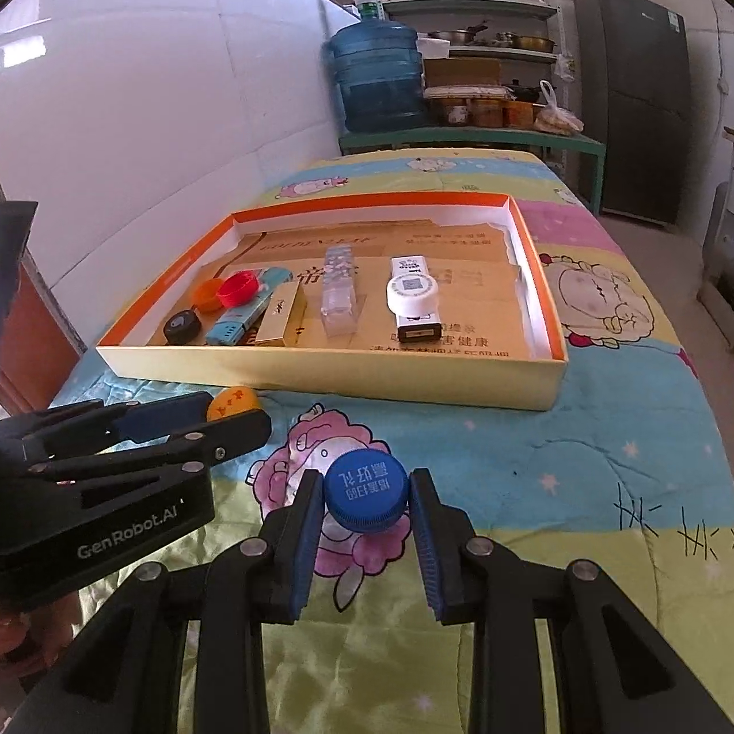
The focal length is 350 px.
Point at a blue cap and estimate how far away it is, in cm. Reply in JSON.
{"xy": [367, 485], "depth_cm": 11.7}
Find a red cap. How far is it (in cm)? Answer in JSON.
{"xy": [239, 288], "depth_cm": 23.4}
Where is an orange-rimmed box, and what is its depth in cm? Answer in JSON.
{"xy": [405, 376], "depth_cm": 16.0}
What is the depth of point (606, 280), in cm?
22.5
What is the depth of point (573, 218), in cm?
31.2
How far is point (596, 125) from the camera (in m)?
1.227
